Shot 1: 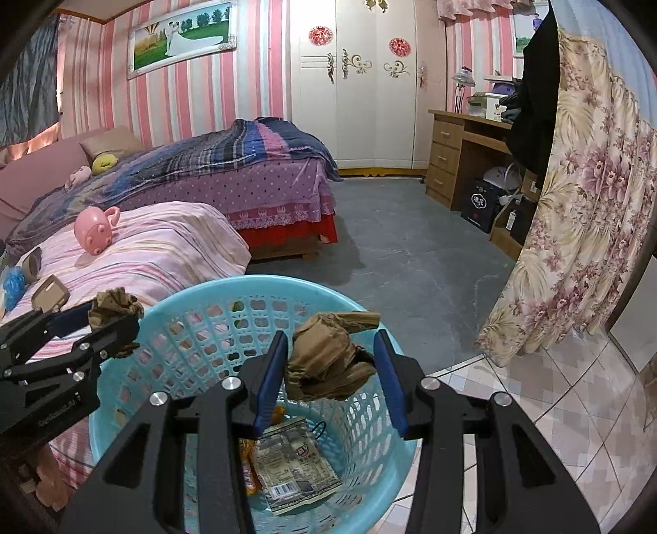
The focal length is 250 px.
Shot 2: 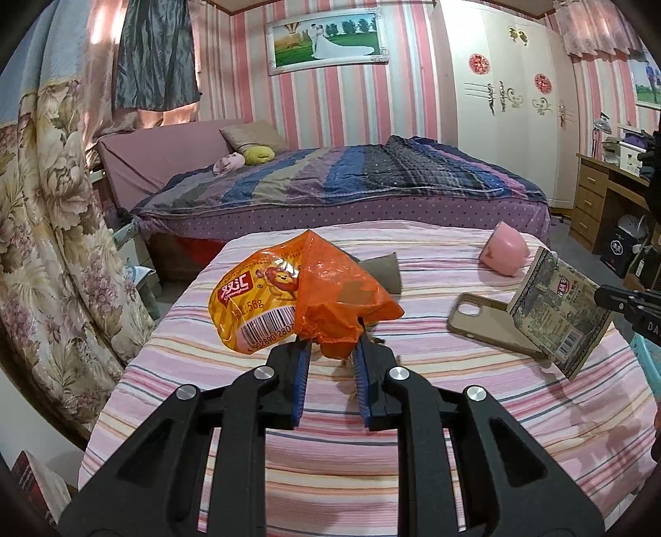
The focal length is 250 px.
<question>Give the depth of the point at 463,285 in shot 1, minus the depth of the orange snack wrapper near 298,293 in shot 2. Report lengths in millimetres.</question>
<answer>909 mm</answer>
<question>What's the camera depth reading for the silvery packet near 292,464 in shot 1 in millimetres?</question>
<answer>253 mm</answer>
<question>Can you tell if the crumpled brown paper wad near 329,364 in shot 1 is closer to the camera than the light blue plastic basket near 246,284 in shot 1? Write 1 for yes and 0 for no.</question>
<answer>1</answer>
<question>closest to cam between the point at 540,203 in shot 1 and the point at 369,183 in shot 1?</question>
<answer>The point at 540,203 in shot 1</answer>
